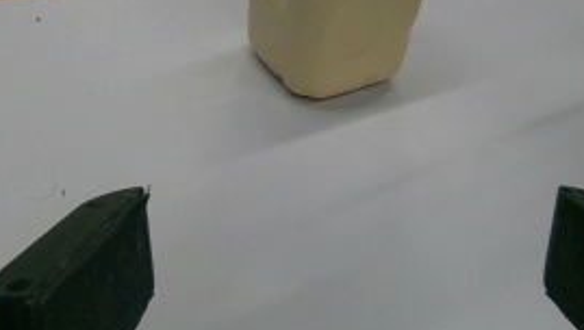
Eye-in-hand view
Input: Work out how far the cream cup seen at (341, 3) is from the camera's viewpoint. Answer in meters.
Output: approx. 0.23 metres
Input: Work out how far pixel (537, 211) is from the camera's viewpoint. Answer in meters.
Output: approx. 0.24 metres
Input: Work out how far pixel (276, 35) is from the camera's viewpoint. Answer in meters.
Output: approx. 0.27 metres
